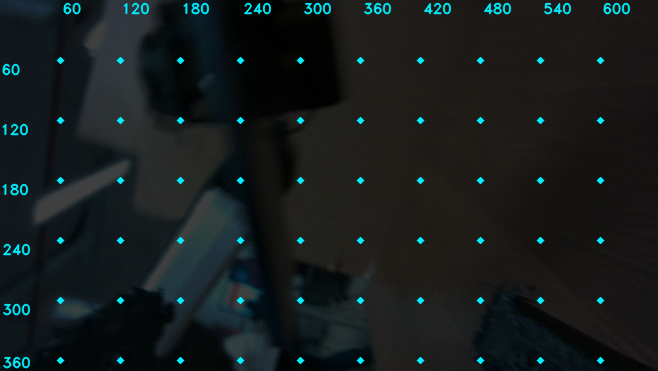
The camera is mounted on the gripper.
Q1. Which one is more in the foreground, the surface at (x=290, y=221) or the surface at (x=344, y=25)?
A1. The surface at (x=344, y=25)

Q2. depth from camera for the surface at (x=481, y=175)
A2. 55.8 cm

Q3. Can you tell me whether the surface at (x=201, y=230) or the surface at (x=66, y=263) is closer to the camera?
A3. The surface at (x=201, y=230)

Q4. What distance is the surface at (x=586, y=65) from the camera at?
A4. 41.6 cm

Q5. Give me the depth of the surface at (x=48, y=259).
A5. 365.6 cm

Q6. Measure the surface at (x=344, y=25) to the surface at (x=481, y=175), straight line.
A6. 45.5 cm

